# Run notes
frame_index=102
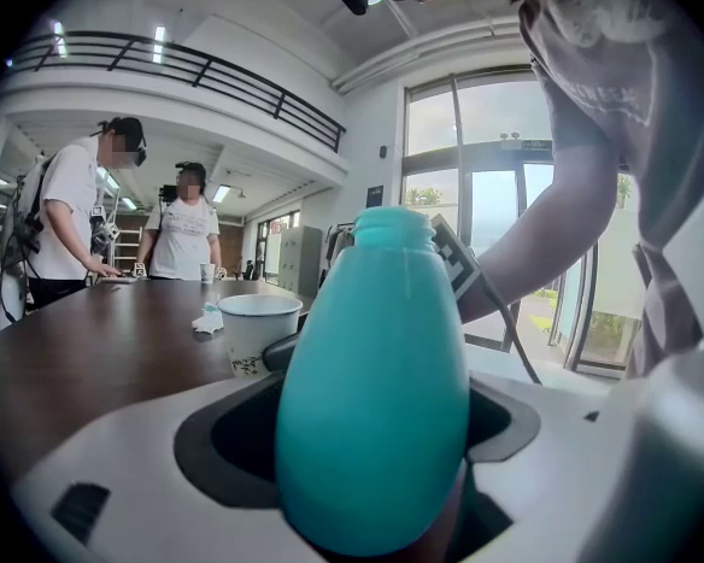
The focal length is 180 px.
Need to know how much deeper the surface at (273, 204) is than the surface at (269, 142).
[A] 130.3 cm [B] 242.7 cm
[B]
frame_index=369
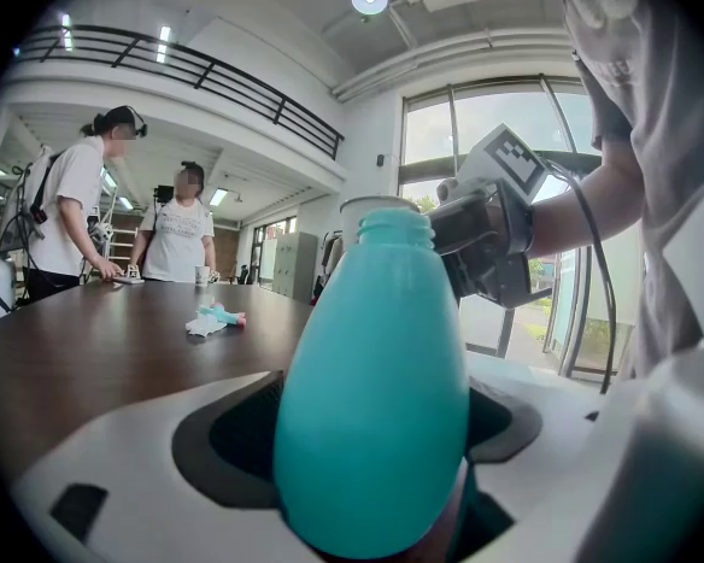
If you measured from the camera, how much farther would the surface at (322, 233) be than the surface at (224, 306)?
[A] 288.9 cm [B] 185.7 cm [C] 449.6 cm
[A]
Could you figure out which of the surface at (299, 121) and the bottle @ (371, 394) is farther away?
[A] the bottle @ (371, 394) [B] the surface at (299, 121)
[B]
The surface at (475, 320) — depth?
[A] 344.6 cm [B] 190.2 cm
[B]
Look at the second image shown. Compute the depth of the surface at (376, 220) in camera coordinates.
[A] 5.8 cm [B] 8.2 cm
[B]
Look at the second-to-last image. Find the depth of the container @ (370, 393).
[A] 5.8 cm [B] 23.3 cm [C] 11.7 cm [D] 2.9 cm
[A]
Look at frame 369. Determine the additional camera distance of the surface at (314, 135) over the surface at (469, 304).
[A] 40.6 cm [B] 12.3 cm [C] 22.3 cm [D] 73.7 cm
[D]
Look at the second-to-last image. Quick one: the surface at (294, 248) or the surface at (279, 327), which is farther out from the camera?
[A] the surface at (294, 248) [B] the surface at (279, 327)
[A]
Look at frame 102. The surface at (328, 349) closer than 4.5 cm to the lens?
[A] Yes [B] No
[B]
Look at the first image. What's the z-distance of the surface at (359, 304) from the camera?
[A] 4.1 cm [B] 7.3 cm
[B]
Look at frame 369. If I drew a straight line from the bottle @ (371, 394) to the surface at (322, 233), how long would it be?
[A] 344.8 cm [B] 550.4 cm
[A]
